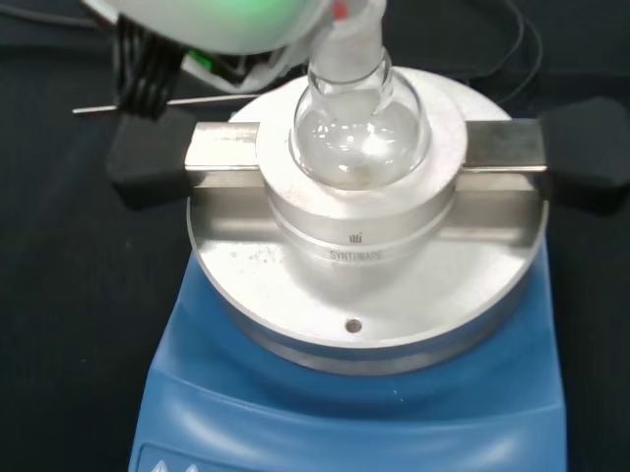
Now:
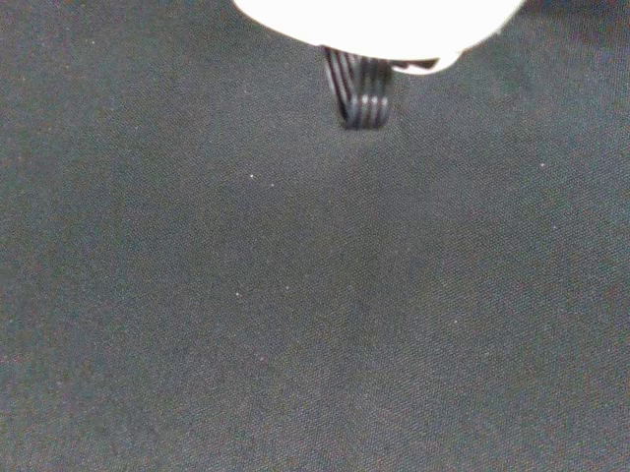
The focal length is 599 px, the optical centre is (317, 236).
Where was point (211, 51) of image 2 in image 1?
out of view
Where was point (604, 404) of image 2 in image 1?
out of view
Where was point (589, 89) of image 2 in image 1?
out of view
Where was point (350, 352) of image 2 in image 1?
out of view
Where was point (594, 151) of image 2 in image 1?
out of view
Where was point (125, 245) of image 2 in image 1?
out of view
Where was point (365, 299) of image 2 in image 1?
out of view
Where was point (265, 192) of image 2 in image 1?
out of view
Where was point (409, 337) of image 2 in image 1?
out of view
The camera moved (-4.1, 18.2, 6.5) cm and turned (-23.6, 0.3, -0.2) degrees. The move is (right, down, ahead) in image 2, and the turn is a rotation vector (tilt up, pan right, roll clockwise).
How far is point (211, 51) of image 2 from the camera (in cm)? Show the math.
In image 1: out of view, so can't triangulate
Depth ≈ 20.4 cm
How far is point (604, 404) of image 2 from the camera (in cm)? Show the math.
In image 1: out of view, so can't triangulate
Depth ≈ 17.7 cm
